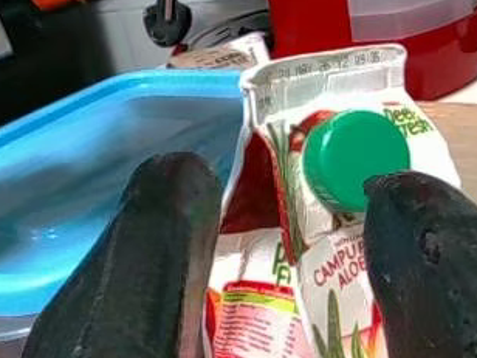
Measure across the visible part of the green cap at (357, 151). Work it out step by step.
True span ≈ 3.1 cm
Edges: (315, 195), (389, 119)
Apparent span = √((389 - 315)² + (195 - 119)²) = 106 px
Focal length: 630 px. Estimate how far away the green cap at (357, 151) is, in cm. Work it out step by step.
Distance = focal length · true span / apparent span = 630 · 3.1 / 106 = 18.4 cm
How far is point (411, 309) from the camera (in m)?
0.079
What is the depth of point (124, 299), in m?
0.063
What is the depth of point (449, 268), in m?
0.070
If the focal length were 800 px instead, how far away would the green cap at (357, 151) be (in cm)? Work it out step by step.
Distance = focal length · true span / apparent span = 800 · 3.1 / 106 = 23.4 cm
